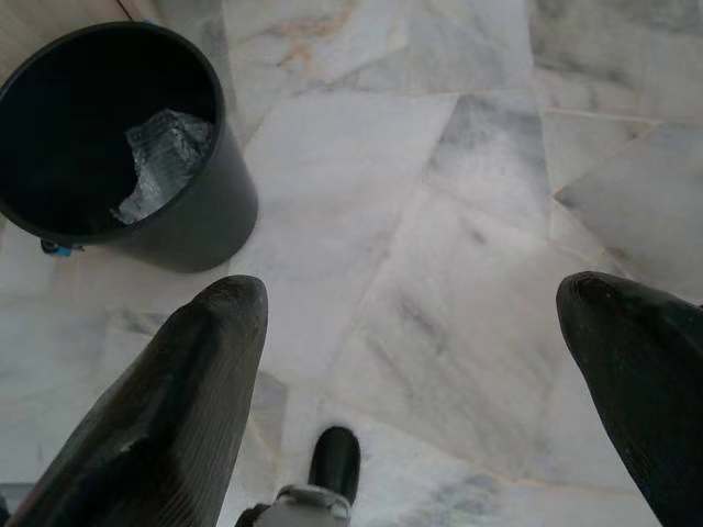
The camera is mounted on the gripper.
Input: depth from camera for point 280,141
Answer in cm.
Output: 79.4 centimetres
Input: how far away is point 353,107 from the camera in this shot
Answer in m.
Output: 0.798 metres
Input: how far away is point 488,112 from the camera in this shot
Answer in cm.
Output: 78.1 centimetres
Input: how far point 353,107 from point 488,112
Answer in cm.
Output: 23.8 centimetres
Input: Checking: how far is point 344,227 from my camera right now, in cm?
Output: 75.2 centimetres
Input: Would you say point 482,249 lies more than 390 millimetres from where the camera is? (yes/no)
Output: Yes
